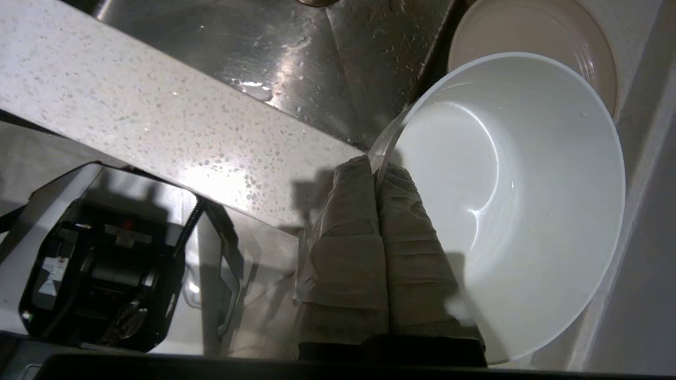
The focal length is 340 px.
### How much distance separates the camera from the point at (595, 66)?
361 mm

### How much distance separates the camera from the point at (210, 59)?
502 mm

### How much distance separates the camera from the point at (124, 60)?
283 mm

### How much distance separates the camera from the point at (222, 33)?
509 mm

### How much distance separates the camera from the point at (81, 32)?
276 mm

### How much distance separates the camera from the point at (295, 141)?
309 mm

